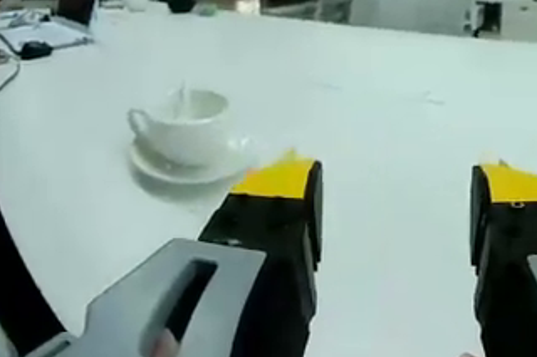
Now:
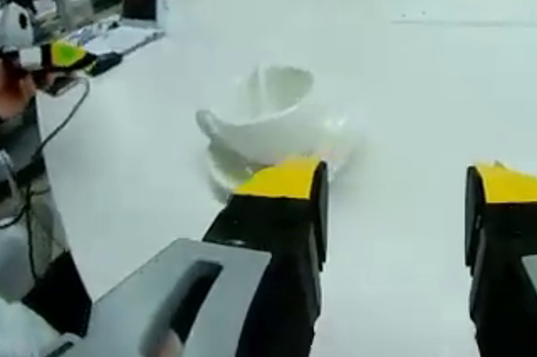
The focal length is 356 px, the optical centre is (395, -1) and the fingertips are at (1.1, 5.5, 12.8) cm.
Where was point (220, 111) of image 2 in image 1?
[151, 111]
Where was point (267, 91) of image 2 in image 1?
[190, 104]
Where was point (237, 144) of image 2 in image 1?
[160, 143]
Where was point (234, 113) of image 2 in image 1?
[161, 114]
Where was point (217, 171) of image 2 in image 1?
[142, 162]
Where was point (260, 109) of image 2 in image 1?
[179, 116]
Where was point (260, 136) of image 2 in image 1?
[179, 139]
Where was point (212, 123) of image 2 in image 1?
[140, 121]
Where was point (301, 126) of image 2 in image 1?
[210, 138]
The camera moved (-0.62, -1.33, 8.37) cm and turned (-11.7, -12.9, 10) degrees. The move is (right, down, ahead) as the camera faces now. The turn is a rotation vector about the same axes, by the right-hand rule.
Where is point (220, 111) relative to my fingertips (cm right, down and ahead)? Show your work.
Same point in image 1: (151, 111)
Lens distortion: too large to triangulate
Estimated depth: about 26.5 cm
Right of the camera: about -14.8 cm
Down from the camera: about 9.5 cm
Offset = (right, down, depth) - fingertips = (-14.8, 9.5, 26.5) - (1.1, 5.5, 12.8) = (-15.9, 4.0, 13.7) cm
Would closing now pinch that exact spot? no
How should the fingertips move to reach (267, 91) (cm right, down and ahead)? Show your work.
Same point in image 1: (190, 104)
Lens distortion: too large to triangulate
Estimated depth: about 31.9 cm
Right of the camera: about -12.3 cm
Down from the camera: about 8.9 cm
Offset = (right, down, depth) - fingertips = (-12.3, 8.9, 31.9) - (1.1, 5.5, 12.8) = (-13.4, 3.4, 19.1) cm
Would closing now pinch that exact spot? no
